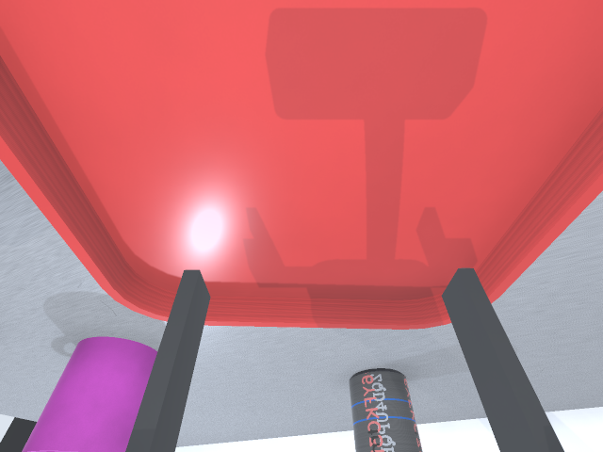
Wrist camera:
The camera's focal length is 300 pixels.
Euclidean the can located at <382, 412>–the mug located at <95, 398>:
291 mm.
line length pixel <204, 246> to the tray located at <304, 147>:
101 mm.
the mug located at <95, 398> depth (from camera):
277 mm.
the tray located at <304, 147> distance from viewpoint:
150 mm.
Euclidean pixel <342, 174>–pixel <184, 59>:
89 mm.
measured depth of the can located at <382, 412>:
342 mm.
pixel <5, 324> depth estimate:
295 mm.
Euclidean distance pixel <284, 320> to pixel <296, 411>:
381 mm.
